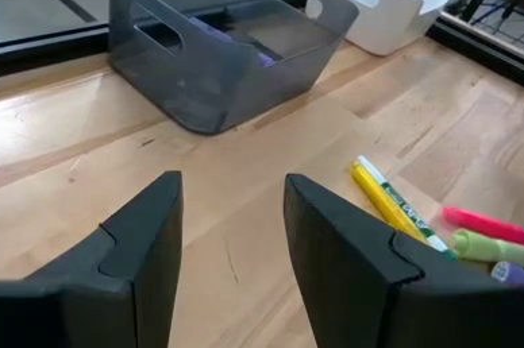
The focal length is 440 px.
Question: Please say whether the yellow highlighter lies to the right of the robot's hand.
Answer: Yes

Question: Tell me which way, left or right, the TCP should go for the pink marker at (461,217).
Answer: right

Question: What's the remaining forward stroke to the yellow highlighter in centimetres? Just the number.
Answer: 16.5

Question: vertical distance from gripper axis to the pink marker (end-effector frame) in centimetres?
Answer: 12.1 down

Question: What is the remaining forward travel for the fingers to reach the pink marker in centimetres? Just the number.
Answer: 17.8

